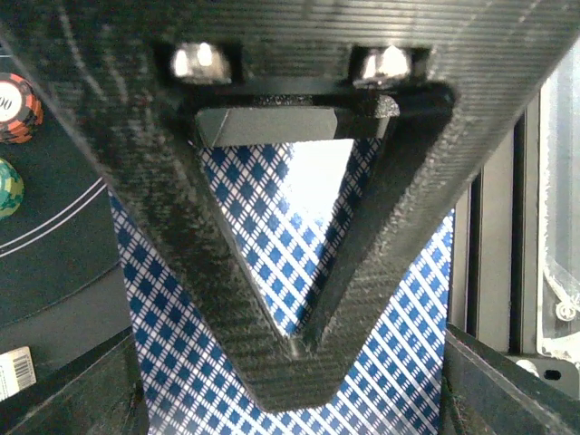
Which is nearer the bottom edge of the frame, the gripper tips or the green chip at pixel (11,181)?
The gripper tips are closer to the bottom edge than the green chip at pixel (11,181).
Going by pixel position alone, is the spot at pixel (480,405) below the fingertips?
Yes.
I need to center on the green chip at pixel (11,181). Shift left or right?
Hmm, left.
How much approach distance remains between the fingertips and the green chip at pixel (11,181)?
Roughly 5.5 inches ahead of the tips.
